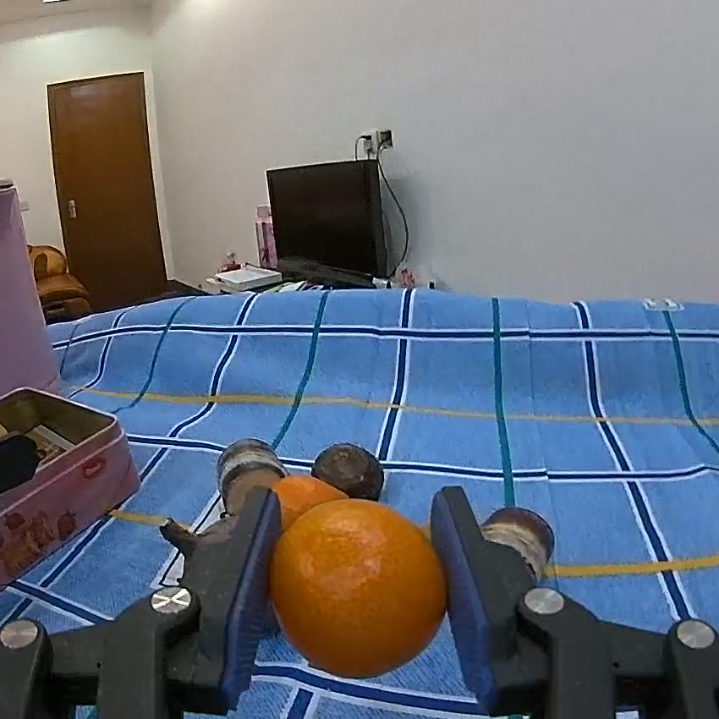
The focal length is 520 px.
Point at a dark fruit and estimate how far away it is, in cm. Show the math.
Position in the image: (343, 466)
Opposite edges: (321, 453), (382, 487)
Size in the image = sqrt((382 - 321)^2 + (487 - 453)^2) = 70 px
Real size ≈ 4.0 cm
Distance from the camera = focal length * real size / size in the image = 520 * 4.0 / 70 = 29.7 cm
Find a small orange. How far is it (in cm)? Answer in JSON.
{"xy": [357, 581], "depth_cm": 8.9}
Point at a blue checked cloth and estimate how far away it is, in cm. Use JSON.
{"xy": [588, 405], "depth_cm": 36.4}
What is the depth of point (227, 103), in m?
2.796
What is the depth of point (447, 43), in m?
1.460
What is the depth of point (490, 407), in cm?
37.7
